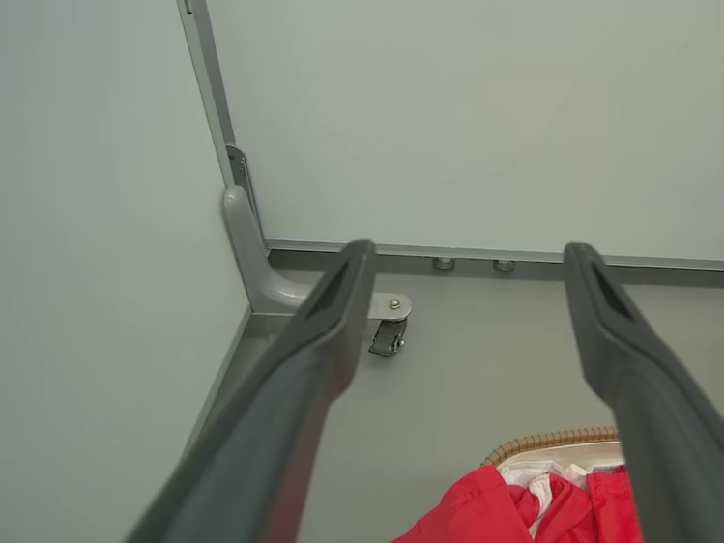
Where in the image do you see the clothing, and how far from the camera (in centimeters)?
[504, 539], 35.1 centimeters

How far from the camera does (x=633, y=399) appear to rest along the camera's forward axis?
0.228 feet

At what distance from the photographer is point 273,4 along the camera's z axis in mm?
519

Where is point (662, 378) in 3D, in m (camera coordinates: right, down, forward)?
(0.046, 0.017, 0.066)

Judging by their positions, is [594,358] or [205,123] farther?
[205,123]

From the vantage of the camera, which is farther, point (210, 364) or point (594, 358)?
point (210, 364)

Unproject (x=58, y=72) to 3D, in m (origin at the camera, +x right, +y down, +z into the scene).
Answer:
(-0.182, -0.121, 0.308)

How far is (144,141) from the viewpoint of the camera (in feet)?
1.320

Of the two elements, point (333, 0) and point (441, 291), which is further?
point (441, 291)

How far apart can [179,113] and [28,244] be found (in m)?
0.192

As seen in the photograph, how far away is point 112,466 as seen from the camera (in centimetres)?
40.5

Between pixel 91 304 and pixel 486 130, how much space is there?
0.455 meters

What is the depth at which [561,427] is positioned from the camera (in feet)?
1.902

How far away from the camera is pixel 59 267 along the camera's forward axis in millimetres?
330

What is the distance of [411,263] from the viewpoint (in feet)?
2.702

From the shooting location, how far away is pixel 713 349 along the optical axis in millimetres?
636
